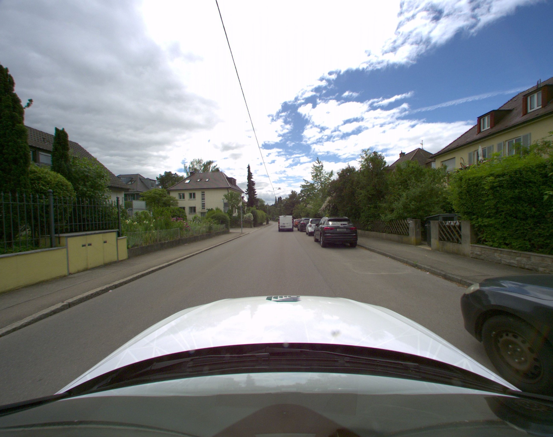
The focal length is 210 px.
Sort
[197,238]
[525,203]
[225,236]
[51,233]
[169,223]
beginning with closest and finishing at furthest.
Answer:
[525,203], [51,233], [169,223], [197,238], [225,236]

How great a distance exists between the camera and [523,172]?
194 inches

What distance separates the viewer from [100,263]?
6.63 m

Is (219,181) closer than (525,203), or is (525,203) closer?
(525,203)

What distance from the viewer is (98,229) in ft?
23.0

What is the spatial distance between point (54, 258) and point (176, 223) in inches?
281

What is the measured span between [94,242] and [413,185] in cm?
1355

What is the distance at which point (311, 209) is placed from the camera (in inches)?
1311

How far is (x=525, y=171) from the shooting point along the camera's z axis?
16.1ft

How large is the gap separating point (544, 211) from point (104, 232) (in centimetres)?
1199

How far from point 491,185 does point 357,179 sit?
819cm

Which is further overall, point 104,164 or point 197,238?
point 197,238

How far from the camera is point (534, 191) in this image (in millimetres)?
4753

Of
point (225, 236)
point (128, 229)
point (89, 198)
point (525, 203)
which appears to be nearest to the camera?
point (525, 203)

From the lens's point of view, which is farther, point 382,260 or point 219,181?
point 219,181

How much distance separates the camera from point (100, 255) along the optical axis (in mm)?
6645

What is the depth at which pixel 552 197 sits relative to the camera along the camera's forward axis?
4.37 metres

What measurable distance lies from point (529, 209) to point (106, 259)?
39.2ft

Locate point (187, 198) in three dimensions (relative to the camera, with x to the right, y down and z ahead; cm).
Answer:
(-1789, -357, 3995)

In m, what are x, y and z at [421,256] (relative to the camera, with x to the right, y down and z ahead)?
(4.72, 1.29, 6.93)

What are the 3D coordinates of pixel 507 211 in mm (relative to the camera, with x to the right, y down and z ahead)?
(5924, -151, 5399)

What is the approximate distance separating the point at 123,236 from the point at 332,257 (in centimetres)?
778

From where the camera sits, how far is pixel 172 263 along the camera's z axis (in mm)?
7432
